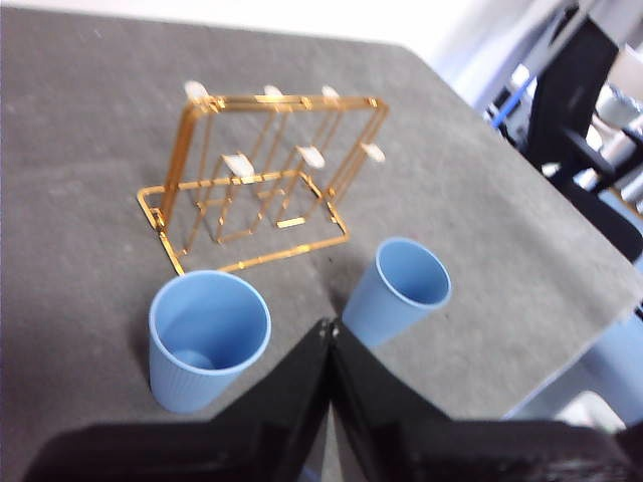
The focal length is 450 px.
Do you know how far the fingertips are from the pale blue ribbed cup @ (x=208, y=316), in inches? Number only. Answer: 10.5
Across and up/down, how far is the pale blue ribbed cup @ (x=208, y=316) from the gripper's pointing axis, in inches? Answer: 3.9 left, 4.7 down
